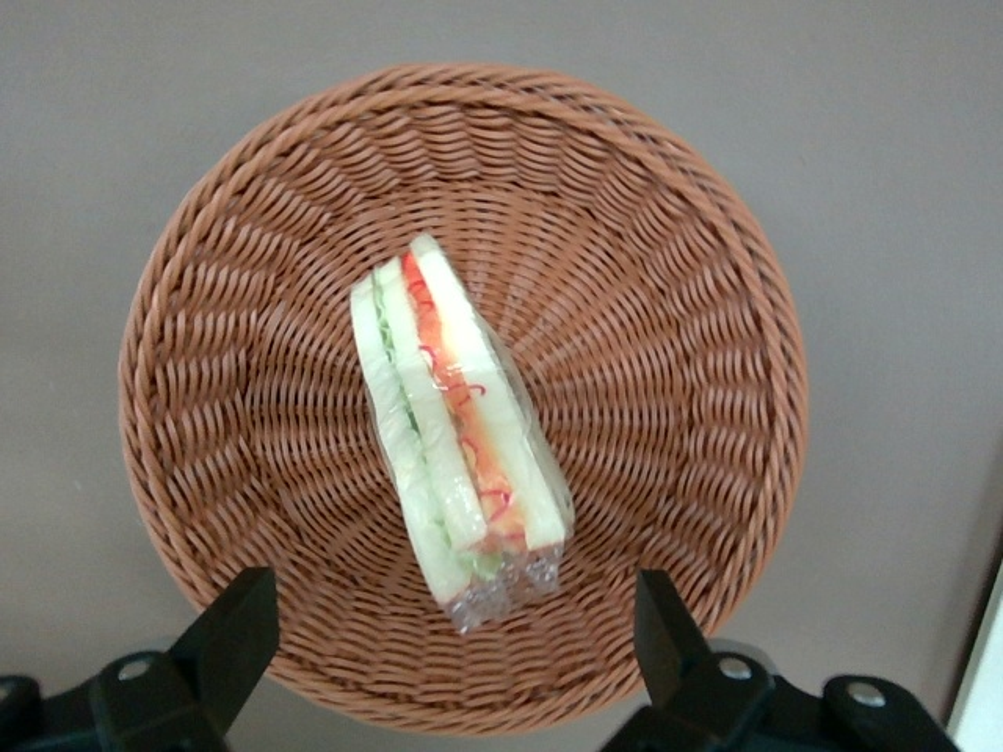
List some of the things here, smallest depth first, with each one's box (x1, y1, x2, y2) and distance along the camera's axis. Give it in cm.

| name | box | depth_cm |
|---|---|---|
| wrapped sandwich | [351, 235, 574, 631] | 19.5 |
| brown wicker basket | [121, 66, 806, 735] | 29.2 |

